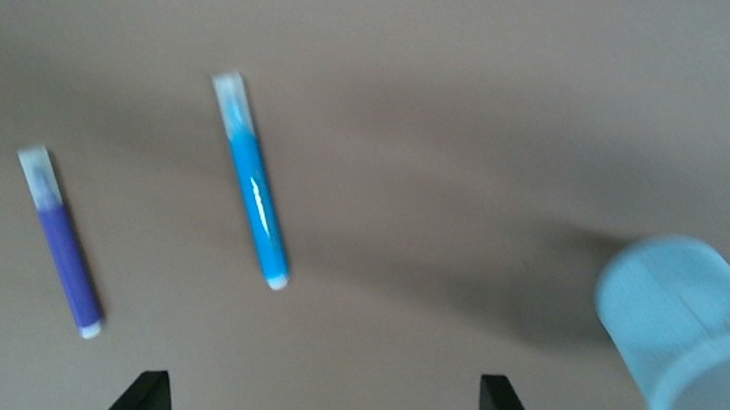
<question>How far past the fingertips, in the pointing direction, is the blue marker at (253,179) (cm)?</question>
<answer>14.9 cm</answer>
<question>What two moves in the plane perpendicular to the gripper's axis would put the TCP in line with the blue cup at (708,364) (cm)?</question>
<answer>16.7 cm to the right and 2.5 cm down</answer>
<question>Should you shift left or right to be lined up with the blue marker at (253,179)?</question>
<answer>Left</answer>
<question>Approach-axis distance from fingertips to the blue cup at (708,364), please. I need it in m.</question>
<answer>0.068 m</answer>
